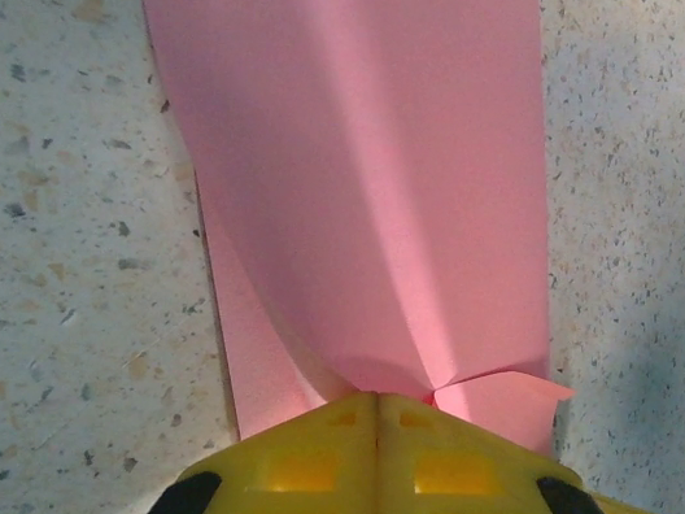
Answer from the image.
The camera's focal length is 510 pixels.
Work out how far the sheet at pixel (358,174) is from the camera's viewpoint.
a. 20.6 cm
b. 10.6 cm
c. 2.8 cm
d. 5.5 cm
b.
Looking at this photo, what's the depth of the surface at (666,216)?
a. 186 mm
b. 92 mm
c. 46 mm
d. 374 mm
a.
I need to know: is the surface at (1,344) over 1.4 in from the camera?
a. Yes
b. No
a.
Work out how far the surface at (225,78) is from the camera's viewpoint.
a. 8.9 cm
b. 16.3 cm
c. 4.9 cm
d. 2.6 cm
a.
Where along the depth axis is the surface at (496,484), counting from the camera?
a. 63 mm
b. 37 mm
a.
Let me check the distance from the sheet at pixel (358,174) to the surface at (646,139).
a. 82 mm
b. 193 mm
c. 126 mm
c.
